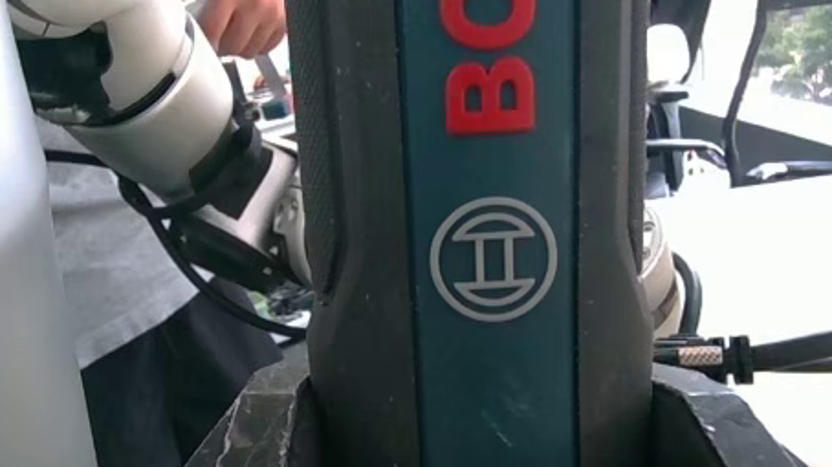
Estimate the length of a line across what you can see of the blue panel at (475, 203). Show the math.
Real size ≈ 1.5 cm
Edge pixels: (408, 204), (573, 203)
Size in the image = √((573 - 408)² + (204 - 203)²) = 165 px
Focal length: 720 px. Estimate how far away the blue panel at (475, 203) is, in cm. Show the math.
Depth = focal length · real size / size in the image = 720 · 1.5 / 165 = 6.5 cm
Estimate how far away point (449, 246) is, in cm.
6.6
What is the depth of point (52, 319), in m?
0.185
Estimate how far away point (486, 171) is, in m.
0.064
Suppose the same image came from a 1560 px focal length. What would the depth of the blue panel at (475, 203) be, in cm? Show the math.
Depth = focal length · real size / size in the image = 1560 · 1.5 / 165 = 14.2 cm
